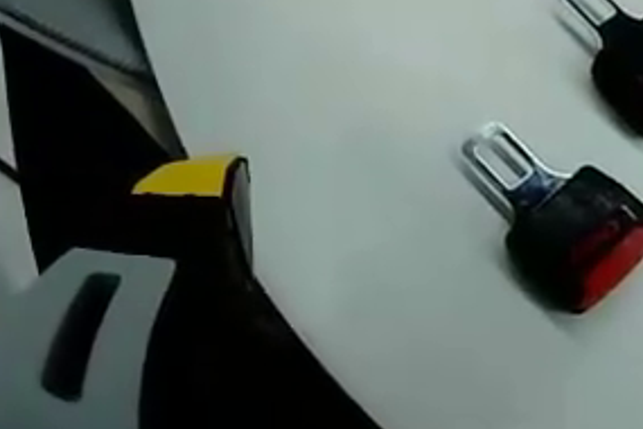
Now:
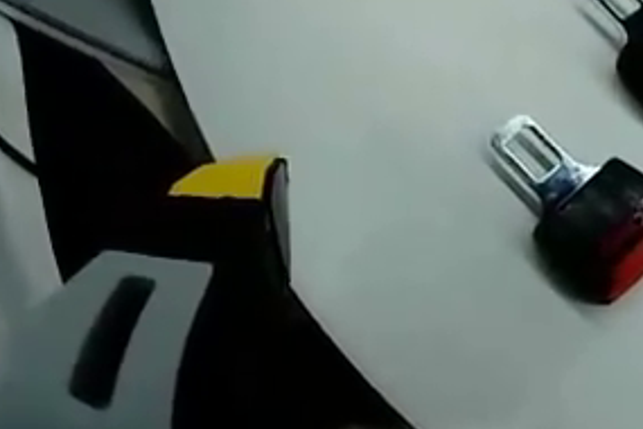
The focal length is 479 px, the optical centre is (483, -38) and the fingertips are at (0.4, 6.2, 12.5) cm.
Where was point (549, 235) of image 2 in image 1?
[521, 243]
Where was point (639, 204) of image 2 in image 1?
[611, 212]
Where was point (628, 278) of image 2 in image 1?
[601, 288]
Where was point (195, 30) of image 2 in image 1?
[176, 35]
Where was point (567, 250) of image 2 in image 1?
[539, 259]
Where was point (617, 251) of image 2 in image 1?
[588, 260]
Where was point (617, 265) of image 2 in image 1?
[589, 274]
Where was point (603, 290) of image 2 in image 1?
[575, 299]
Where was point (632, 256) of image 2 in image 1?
[605, 265]
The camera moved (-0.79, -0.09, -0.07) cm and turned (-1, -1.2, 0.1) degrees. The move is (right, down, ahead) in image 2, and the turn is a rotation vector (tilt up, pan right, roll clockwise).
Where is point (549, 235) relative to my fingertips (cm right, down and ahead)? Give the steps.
Match in image 1: (521, 243)
Lens distortion: too large to triangulate
Depth by eye ≈ 16.9 cm
Right of the camera ≈ 2.6 cm
Down from the camera ≈ 11.0 cm
From the fingertips = (right, down, depth) − fingertips = (2.6, 11.0, 16.9) − (0.4, 6.2, 12.5) = (2.2, 4.8, 4.4) cm
Between the fingers? no
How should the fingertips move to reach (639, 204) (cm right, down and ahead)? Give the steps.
Match in image 1: (611, 212)
Lens distortion: too large to triangulate
Depth by eye ≈ 16.4 cm
Right of the camera ≈ 6.1 cm
Down from the camera ≈ 9.5 cm
From the fingertips = (right, down, depth) − fingertips = (6.1, 9.5, 16.4) − (0.4, 6.2, 12.5) = (5.7, 3.3, 3.9) cm
Between the fingers? no
